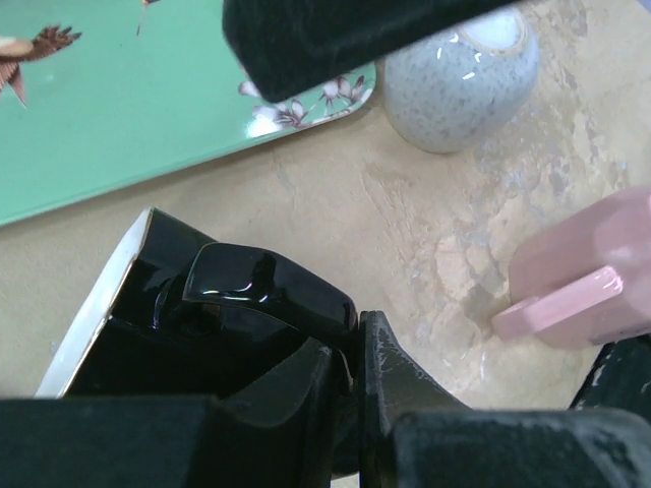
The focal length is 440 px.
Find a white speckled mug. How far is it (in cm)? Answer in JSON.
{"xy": [459, 78], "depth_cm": 24.7}
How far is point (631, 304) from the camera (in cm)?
21.7
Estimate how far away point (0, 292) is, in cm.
21.3
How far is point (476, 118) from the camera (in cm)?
26.3
